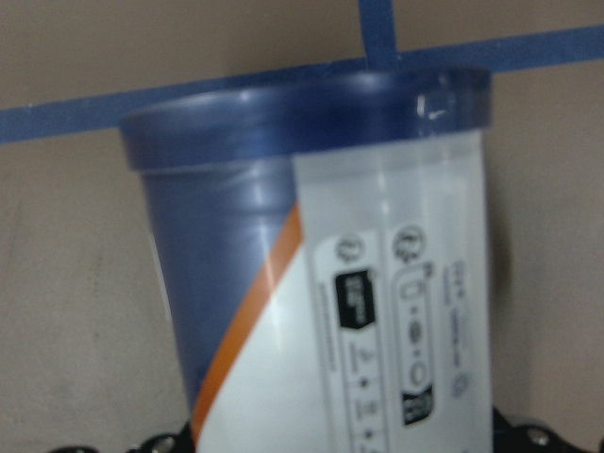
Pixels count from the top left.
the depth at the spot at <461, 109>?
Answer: It's about 0.085 meters away.
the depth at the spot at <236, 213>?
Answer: It's about 0.068 meters away.
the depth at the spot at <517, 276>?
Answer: It's about 0.147 meters away.
